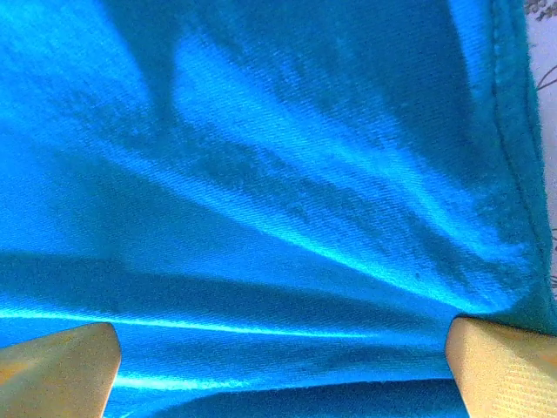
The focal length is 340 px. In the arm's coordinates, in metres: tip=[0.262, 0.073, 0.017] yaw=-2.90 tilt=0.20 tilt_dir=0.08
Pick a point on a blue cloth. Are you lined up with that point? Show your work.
Blue cloth: at (277, 187)
Spot straight below the gripper: (288, 326)
Error right in the picture ≈ -0.002 m
Error up in the picture ≈ 0.042 m
Picture right, in the arm's axes = (cos(yaw), sin(yaw)) = (cos(-2.90), sin(-2.90)) = (-0.971, -0.239)
Picture up, in the arm's axes = (-sin(yaw), cos(yaw)) = (0.239, -0.971)
Move = error right × picture right + error up × picture up = -0.002 × (-0.971, -0.239) + 0.042 × (0.239, -0.971) = (0.012, -0.040) m
New position = tip + move = (0.262, 0.073) + (0.012, -0.040) = (0.274, 0.033) m
Length of the move = √(0.012² + (-0.040)²) = 0.042 m
Lined up (within 0.02 m)? 0.042 ≥ 0.02, so no
